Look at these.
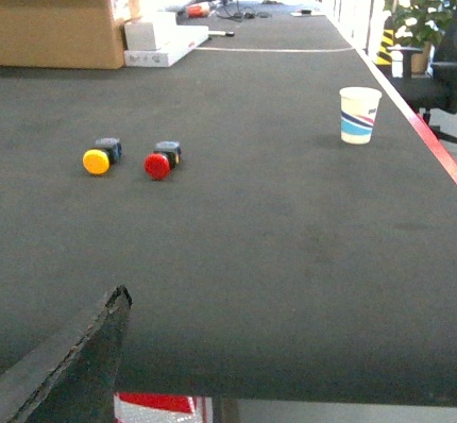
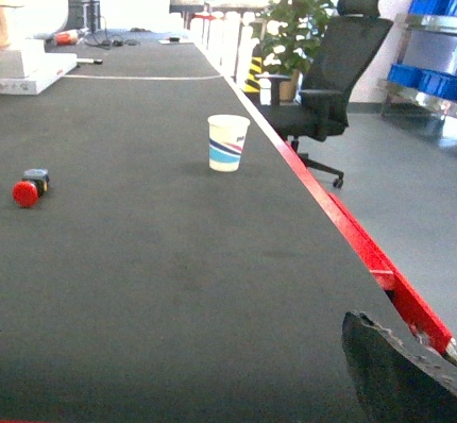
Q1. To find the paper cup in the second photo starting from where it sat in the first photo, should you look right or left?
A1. left

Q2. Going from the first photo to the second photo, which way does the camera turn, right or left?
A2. right

